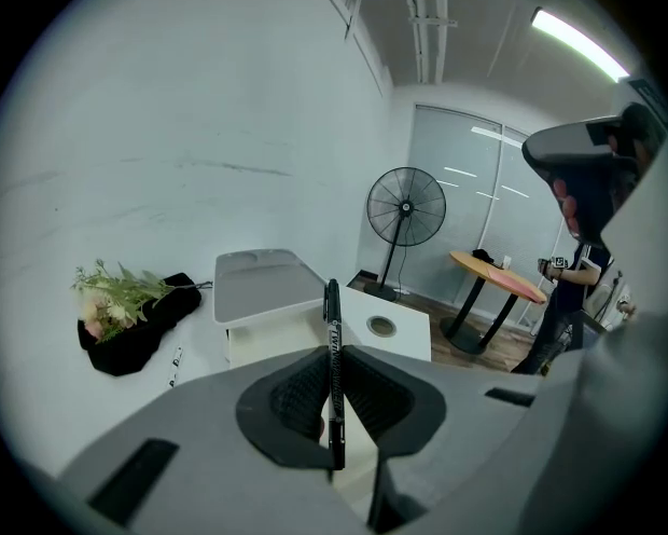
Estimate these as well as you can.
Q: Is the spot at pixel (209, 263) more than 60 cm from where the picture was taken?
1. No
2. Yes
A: 1
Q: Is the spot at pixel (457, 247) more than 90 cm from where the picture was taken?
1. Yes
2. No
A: 1
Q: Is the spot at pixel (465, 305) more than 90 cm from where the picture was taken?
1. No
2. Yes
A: 2
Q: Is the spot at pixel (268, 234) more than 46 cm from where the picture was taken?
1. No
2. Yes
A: 2
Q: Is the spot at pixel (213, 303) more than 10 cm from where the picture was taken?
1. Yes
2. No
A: 1
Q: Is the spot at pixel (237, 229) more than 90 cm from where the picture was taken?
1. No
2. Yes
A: 1
